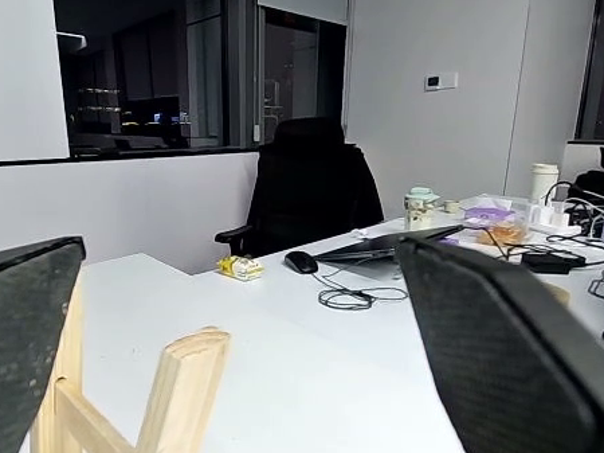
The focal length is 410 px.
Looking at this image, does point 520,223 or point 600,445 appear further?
point 520,223

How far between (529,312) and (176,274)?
907 millimetres

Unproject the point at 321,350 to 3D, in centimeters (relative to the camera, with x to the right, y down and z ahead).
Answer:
(2.8, 19.0, 63.4)

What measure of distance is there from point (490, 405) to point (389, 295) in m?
0.799

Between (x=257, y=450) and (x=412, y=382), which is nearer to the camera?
(x=257, y=450)

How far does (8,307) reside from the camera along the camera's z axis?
66 millimetres

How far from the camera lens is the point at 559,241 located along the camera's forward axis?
1.238m

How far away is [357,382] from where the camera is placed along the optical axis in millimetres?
559

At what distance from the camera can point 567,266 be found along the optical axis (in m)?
1.024

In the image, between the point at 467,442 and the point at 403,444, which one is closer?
the point at 467,442

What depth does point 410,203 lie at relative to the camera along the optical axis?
1.217 m

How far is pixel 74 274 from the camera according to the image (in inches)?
3.55

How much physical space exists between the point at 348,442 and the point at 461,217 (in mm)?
1033

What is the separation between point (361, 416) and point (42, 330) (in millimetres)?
483

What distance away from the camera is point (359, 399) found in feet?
1.720

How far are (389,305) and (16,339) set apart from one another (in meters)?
0.776

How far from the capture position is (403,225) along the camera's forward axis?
1.402 metres

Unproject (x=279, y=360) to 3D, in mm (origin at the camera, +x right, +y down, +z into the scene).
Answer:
(-33, 197, 597)

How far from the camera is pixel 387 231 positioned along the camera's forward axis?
1324mm

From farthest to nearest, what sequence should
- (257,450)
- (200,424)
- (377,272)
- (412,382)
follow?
(377,272) → (412,382) → (257,450) → (200,424)

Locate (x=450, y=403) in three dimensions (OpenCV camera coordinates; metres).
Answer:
(0.028, 0.034, 0.084)

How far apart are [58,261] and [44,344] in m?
0.017

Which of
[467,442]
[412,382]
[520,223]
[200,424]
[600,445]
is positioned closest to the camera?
[600,445]
